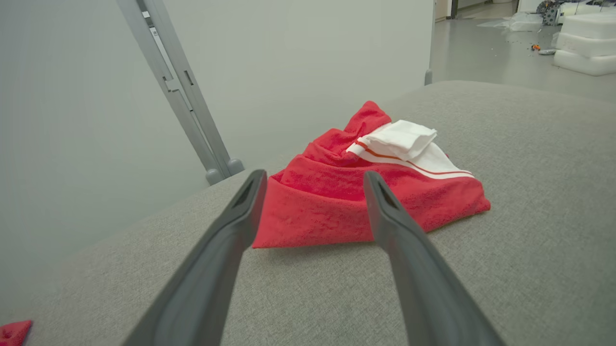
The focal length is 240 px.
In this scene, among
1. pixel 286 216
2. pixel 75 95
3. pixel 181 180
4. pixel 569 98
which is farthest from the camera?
pixel 181 180

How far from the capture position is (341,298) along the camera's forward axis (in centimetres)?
18.6

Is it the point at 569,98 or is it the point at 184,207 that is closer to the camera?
the point at 184,207

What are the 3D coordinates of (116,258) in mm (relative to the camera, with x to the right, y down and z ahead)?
(-232, 113, 277)

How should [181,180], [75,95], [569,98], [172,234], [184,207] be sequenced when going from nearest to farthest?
[172,234] → [184,207] → [569,98] → [75,95] → [181,180]

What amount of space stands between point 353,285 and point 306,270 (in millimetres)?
43

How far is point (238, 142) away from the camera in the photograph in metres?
0.691

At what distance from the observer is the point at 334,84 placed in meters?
0.796

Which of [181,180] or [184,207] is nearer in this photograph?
[184,207]

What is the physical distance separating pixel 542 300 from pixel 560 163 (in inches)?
7.58

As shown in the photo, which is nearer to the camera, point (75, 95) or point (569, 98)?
point (569, 98)

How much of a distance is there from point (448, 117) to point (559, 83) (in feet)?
4.911

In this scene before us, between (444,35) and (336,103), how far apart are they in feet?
8.651

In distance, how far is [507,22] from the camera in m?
2.437

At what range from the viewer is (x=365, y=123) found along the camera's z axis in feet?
0.827

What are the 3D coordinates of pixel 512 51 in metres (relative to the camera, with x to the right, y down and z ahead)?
(1.643, -0.921, 1.811)

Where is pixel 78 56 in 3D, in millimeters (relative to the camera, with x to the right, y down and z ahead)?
(-448, -214, 436)

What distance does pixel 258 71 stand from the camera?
0.642 meters

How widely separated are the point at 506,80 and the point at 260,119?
5.265ft

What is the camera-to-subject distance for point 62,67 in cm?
43.0

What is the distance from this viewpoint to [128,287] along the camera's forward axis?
0.768 ft

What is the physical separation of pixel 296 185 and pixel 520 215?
0.711 ft

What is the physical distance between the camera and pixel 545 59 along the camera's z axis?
154.8 cm
